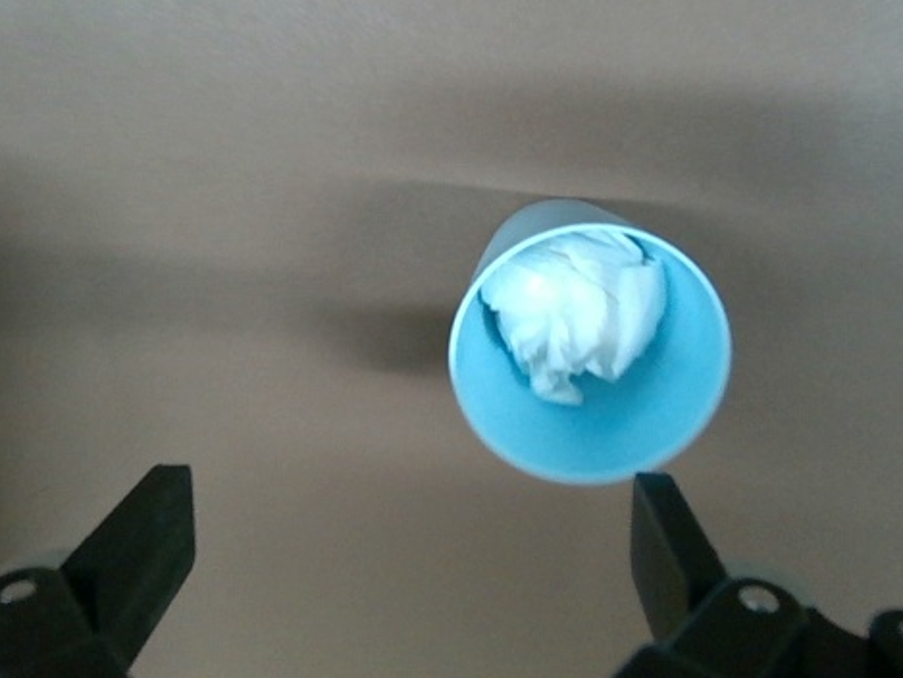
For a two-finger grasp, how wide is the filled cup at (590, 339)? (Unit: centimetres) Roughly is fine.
about 9 centimetres
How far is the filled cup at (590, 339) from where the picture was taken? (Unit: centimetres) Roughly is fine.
about 25 centimetres
